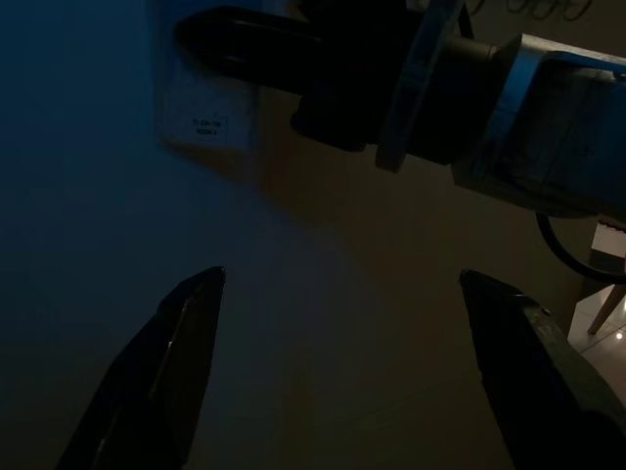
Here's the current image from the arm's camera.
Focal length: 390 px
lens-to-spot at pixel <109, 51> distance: 19 centimetres
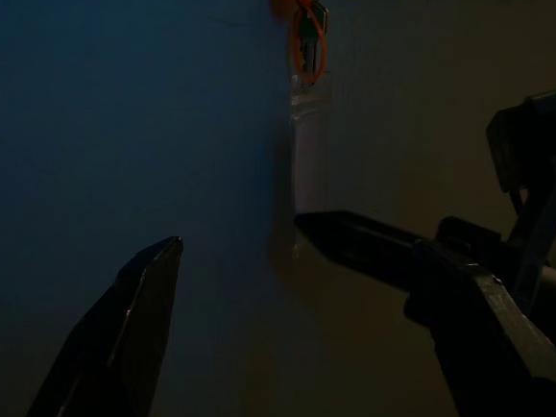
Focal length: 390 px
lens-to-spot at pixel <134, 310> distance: 8 centimetres
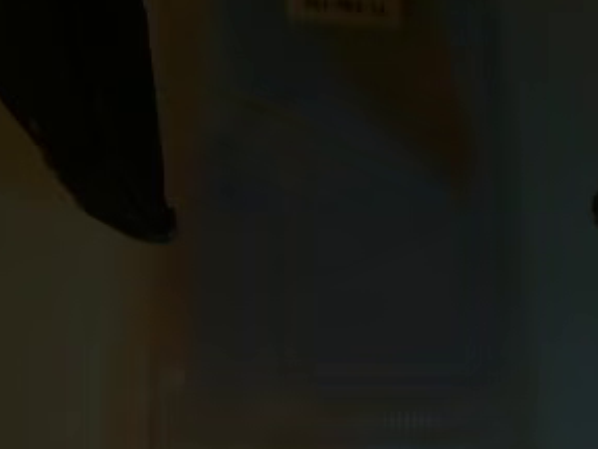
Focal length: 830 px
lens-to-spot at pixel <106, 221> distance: 10 centimetres
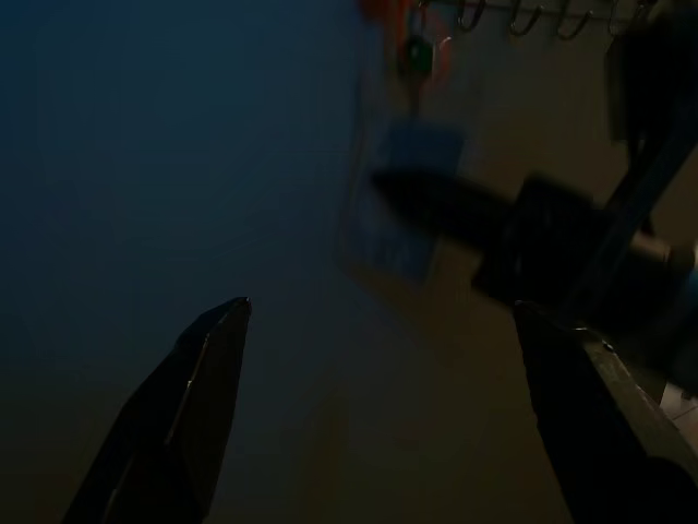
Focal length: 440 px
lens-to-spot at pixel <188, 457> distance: 7 centimetres
